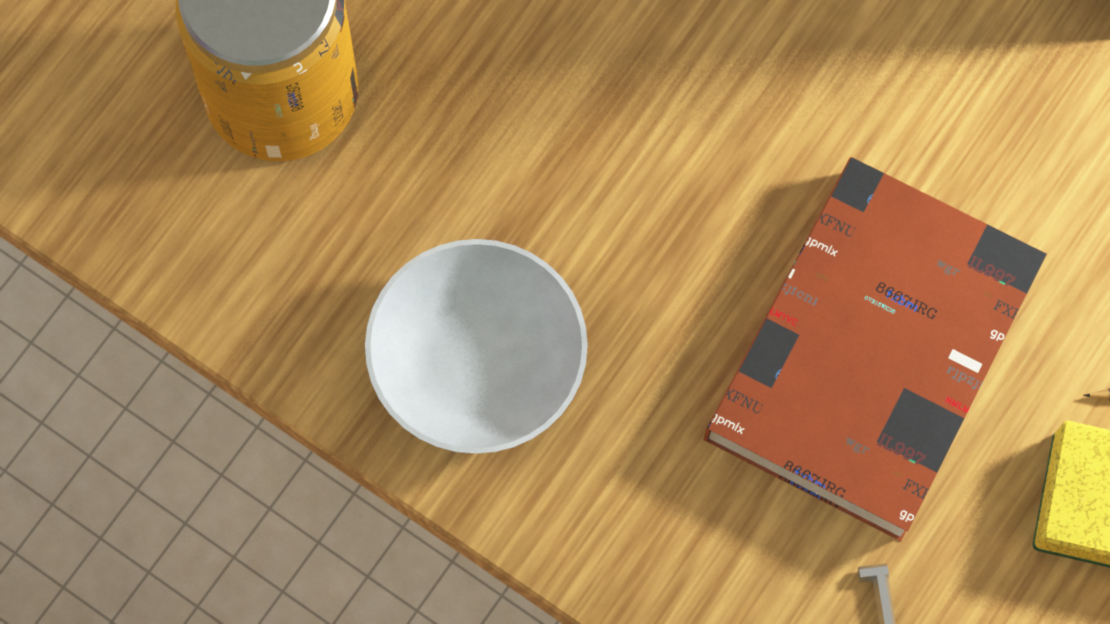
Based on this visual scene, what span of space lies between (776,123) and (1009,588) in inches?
11.63

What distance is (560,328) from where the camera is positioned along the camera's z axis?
4.787ft

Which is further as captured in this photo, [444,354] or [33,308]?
[33,308]

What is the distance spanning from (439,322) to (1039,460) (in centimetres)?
34.2

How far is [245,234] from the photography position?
1.490 m

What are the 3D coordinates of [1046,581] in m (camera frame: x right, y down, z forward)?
(0.269, 0.148, 1.439)

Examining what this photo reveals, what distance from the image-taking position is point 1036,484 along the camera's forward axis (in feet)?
4.772

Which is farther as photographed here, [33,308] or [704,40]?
[33,308]

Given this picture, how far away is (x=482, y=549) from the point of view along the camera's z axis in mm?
1441

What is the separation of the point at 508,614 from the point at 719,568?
0.648 m

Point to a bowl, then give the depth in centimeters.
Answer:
[476,346], 146.9 centimeters

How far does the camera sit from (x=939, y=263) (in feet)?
4.790

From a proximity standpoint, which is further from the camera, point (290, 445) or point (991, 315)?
point (290, 445)

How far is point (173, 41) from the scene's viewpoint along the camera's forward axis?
4.993 ft

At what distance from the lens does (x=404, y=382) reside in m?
1.455

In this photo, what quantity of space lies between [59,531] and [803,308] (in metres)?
0.841

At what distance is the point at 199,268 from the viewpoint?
4.869ft

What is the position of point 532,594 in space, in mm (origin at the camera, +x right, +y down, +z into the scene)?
(-12, 154, 1436)
